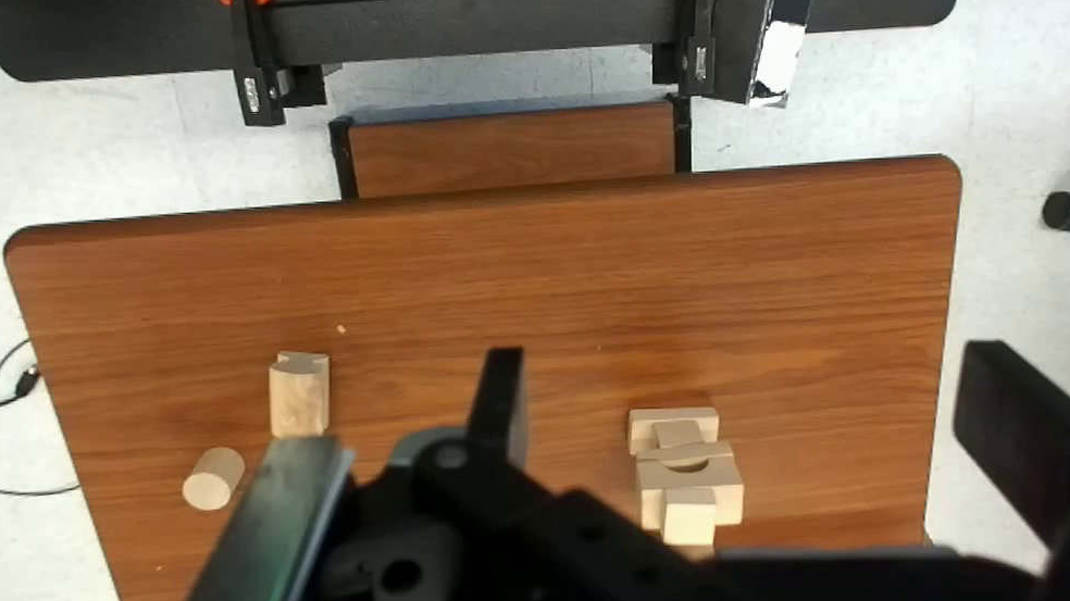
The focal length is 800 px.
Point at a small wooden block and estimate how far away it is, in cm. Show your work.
Position in the image: (299, 374)
Edge pixels: (270, 395), (328, 395)
Span in pixels = 328 - 270 = 58 px
Actual span: about 3.6 cm
Depth = focal length * actual span / span in pixels = 800 * 3.6 / 58 = 49.7 cm
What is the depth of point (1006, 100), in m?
1.272
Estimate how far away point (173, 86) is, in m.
1.153
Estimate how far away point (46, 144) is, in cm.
116.5
